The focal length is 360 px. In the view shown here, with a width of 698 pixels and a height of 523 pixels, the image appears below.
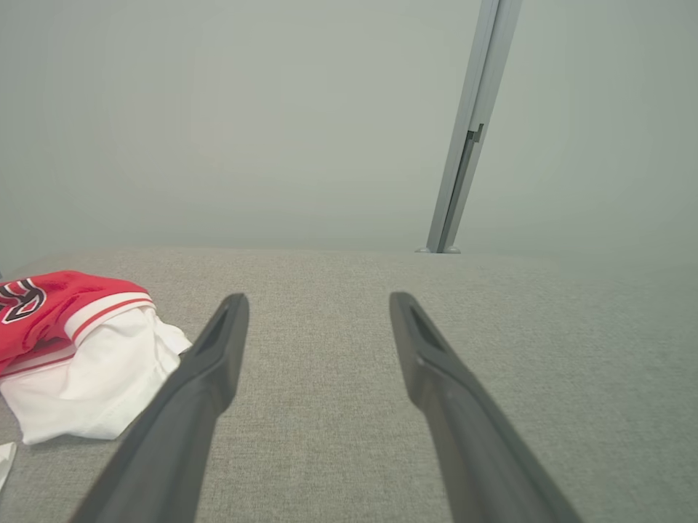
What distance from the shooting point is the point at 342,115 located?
0.664 meters

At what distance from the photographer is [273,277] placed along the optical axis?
395 millimetres

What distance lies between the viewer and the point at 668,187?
810 millimetres

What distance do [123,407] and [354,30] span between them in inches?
24.95

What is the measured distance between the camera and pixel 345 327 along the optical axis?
0.318m

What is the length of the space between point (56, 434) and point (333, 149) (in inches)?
23.91

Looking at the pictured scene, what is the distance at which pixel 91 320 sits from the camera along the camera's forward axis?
0.239m

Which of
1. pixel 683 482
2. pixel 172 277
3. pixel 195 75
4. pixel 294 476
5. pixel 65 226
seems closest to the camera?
pixel 294 476

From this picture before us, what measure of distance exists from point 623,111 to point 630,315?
0.540 meters

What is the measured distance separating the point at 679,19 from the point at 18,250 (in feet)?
4.430

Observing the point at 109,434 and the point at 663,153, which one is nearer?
the point at 109,434

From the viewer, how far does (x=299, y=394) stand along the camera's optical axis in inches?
9.76

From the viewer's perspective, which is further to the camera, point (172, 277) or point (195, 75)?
point (195, 75)

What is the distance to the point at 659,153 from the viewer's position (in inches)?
30.26

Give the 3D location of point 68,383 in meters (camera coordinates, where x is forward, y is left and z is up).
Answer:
(0.221, 0.188, -0.082)

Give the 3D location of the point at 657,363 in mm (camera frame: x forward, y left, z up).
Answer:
(315, -270, -90)

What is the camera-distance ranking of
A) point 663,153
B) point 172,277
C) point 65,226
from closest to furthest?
point 172,277
point 65,226
point 663,153

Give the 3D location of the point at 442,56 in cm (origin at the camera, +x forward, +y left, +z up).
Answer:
(63.9, -16.1, 35.5)

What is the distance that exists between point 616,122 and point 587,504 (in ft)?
2.548

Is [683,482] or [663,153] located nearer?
[683,482]

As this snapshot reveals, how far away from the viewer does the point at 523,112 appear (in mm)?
708

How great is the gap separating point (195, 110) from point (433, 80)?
16.73 inches

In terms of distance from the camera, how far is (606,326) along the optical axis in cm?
36.1
